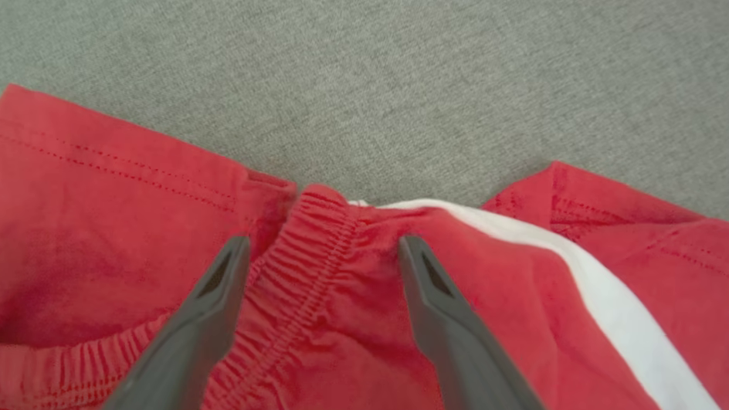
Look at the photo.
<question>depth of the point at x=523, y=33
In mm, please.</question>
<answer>roughly 152 millimetres</answer>
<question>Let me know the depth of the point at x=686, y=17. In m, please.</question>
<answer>roughly 0.157 metres</answer>
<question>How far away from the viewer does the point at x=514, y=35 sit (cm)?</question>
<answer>roughly 15.2 centimetres</answer>
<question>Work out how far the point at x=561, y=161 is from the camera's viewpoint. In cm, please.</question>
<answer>roughly 14.4 centimetres</answer>
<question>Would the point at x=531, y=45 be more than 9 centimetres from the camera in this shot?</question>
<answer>yes</answer>
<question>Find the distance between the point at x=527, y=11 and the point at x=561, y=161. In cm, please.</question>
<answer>roughly 6.1 centimetres</answer>
